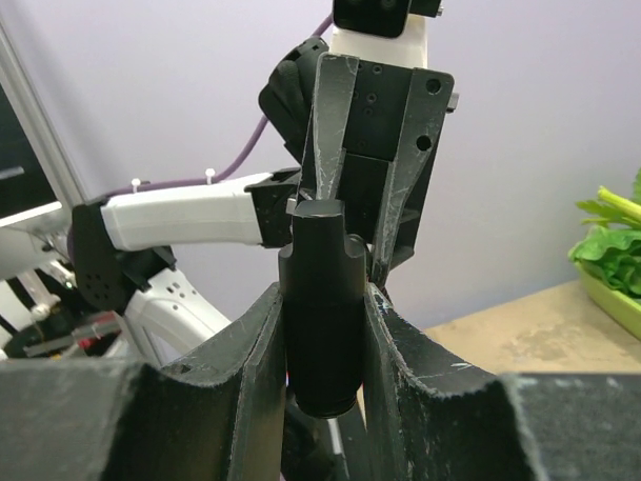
- Please report the distance between the lens and the point at 552,191.
- 750 millimetres.
- Please report the distance between the lens and the point at 209,175.
- 365 millimetres.
- Please report the distance between the lens and the point at 622,257.
- 568 millimetres.
- Please report the distance between the lens and the point at 547,225.
- 769 millimetres.
- Please report the distance between the lens and the point at 444,275.
- 777 millimetres.
- Please report the distance between the lens and the point at 628,263.
- 569 millimetres.
- Not the pixel distance, the real one: how far is the point at 552,191 from the point at 547,225?
- 66 millimetres.
- So is the point at 279,106 further from the camera than 220 millimetres, would you say?
- Yes.
